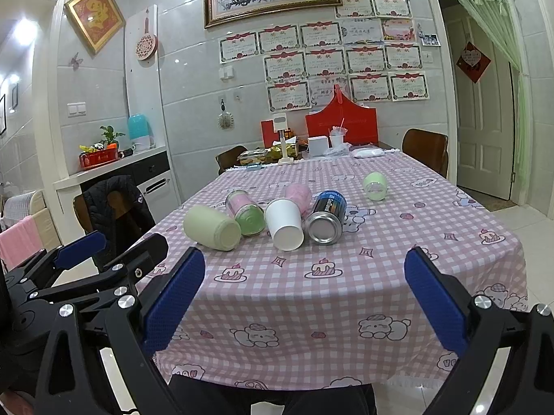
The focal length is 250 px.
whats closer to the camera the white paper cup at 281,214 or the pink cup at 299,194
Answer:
white paper cup
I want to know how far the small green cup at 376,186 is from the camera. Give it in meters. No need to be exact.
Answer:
0.59
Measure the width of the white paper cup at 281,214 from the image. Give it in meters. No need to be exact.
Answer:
0.06
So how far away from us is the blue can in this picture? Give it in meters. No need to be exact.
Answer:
0.42
